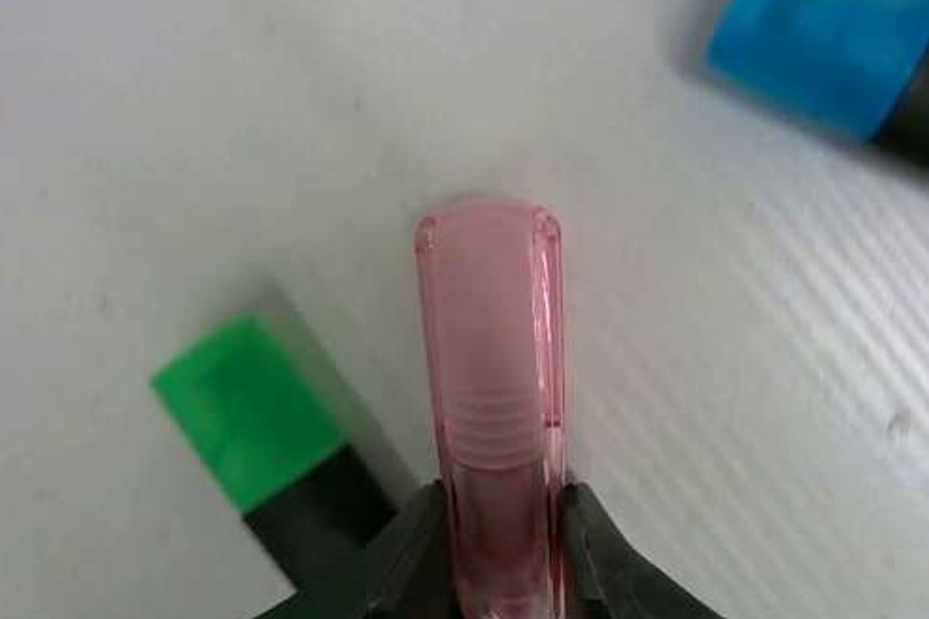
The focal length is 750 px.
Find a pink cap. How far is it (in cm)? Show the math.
Location: (488, 255)
Endpoints: (435, 421), (562, 418)
Size in pixels = sqrt((562 - 435)^2 + (421 - 418)^2) = 127 px
Real size ≈ 2.4 cm
Depth = focal length * real size / size in pixels = 750 * 2.4 / 127 = 14.2 cm
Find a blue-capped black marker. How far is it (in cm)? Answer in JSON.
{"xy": [861, 48], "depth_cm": 11.9}
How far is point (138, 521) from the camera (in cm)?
16.3
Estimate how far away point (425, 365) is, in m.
0.150
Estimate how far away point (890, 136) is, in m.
0.122
